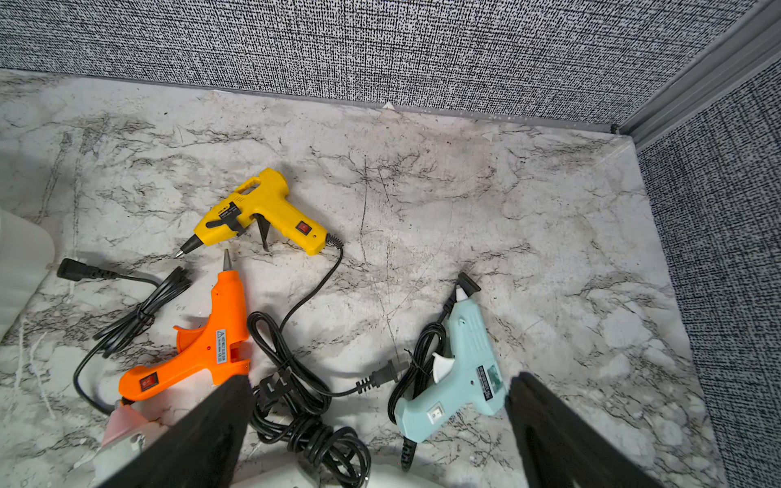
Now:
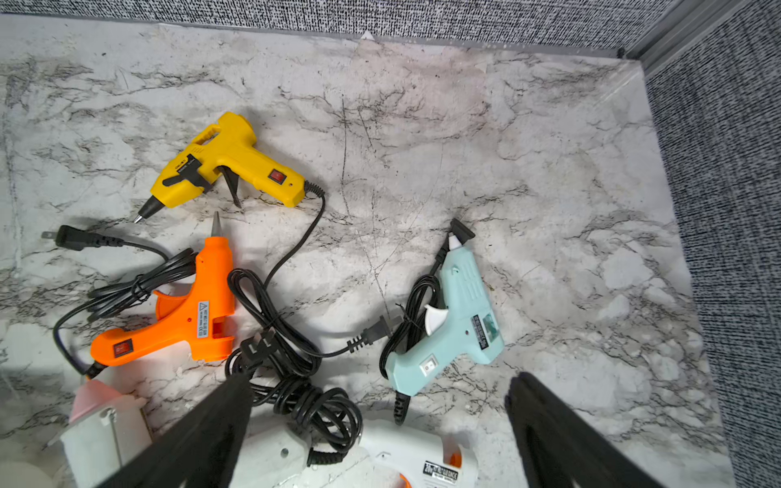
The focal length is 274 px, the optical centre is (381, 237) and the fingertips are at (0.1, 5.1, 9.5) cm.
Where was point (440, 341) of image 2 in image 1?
[447, 389]
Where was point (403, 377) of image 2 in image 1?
[411, 423]
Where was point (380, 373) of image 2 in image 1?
[388, 418]
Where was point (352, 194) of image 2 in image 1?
[369, 244]
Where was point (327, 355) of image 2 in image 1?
[337, 394]
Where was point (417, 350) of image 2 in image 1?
[424, 397]
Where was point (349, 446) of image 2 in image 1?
[358, 486]
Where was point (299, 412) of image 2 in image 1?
[312, 450]
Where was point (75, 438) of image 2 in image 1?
[107, 461]
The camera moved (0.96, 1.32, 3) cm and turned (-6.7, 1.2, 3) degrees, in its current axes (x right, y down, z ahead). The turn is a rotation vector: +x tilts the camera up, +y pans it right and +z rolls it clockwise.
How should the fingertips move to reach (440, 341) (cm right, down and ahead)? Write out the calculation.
Match in image 1: (447, 389)
Lens distortion: small
With the camera's turn undone = (447, 389) rotated by (6.7, -1.2, -3) degrees = (444, 346)
Shift in y = 346 - 341 = 5 px, too small to triangulate
Estimated depth ≈ 23.8 cm
Right of the camera ≈ 5.2 cm
Down from the camera ≈ 8.4 cm
From the fingertips = (right, down, depth) - fingertips = (5.2, 8.4, 23.8) - (0.1, 5.1, 9.5) = (5.1, 3.3, 14.3) cm
Between the fingers? no
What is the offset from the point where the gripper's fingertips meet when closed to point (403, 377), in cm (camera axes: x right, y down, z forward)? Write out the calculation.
Match in image 1: (411, 423)
Lens distortion: small
With the camera's turn undone = (411, 423) rotated by (6.7, -1.2, -3) degrees = (412, 378)
Shift in x = 412 - 403 = 9 px, too small to triangulate
Estimated depth ≈ 22.2 cm
Right of the camera ≈ 1.8 cm
Down from the camera ≈ 10.6 cm
From the fingertips = (right, down, depth) - fingertips = (1.8, 10.6, 22.2) - (0.1, 5.1, 9.5) = (1.7, 5.5, 12.7) cm
Between the fingers? no
